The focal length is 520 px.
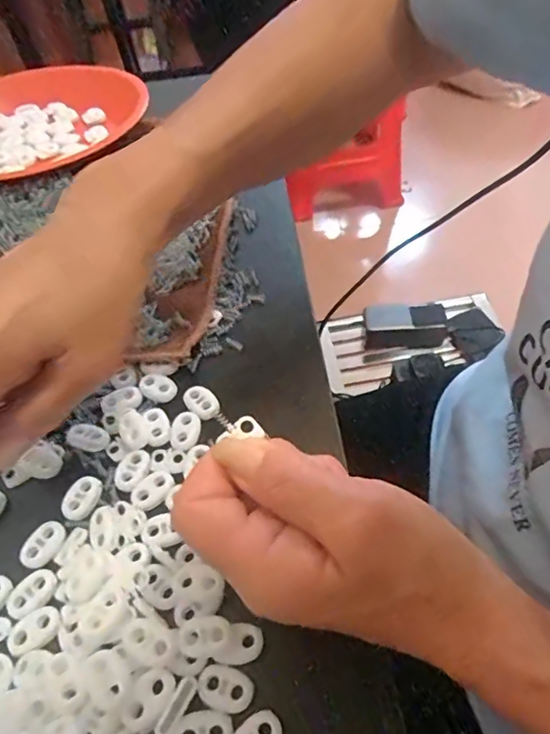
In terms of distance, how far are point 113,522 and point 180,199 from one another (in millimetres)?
156

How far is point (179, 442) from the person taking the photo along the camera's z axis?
0.277 m

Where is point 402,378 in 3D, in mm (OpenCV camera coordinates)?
(187, 18, 753)

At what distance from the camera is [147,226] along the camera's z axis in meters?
0.228

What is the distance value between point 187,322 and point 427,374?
0.504 meters

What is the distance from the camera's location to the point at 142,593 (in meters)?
0.231

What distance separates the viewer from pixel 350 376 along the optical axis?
837 mm

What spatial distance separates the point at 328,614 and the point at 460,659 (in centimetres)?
4.9

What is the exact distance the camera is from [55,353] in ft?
0.714

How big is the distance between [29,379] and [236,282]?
0.163m

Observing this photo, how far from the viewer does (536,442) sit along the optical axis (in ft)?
0.874

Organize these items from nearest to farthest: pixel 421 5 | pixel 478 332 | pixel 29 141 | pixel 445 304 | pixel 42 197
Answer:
pixel 421 5, pixel 42 197, pixel 29 141, pixel 478 332, pixel 445 304

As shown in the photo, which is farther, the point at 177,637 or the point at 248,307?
the point at 248,307

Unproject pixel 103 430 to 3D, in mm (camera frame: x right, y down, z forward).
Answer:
(-94, 35, 289)

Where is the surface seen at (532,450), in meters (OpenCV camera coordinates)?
(0.136, 0.044, 0.268)

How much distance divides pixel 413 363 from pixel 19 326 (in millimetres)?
629

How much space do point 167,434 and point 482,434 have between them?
200 millimetres

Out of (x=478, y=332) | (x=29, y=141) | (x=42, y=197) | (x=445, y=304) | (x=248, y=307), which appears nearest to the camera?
(x=248, y=307)

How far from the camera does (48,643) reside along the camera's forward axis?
22.7 cm

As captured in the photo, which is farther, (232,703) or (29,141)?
(29,141)

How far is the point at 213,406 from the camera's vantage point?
0.288 meters

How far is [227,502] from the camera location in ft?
0.611

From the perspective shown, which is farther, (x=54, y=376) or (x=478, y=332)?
(x=478, y=332)
